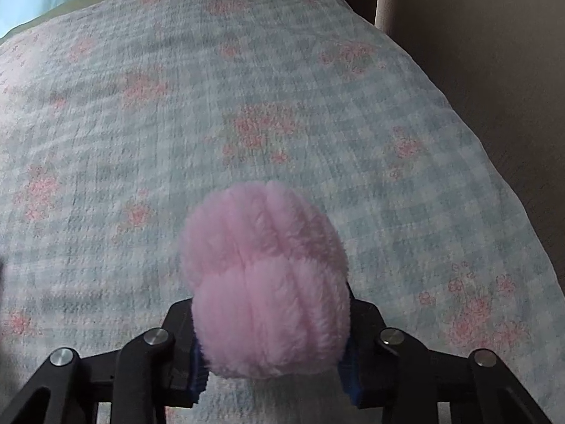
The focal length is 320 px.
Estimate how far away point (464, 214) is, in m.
0.16
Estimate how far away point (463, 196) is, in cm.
16.9
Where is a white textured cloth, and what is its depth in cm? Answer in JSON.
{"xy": [82, 140], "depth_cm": 23.1}
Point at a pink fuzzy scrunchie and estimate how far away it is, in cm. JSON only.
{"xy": [265, 265], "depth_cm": 8.0}
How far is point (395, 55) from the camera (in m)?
0.24
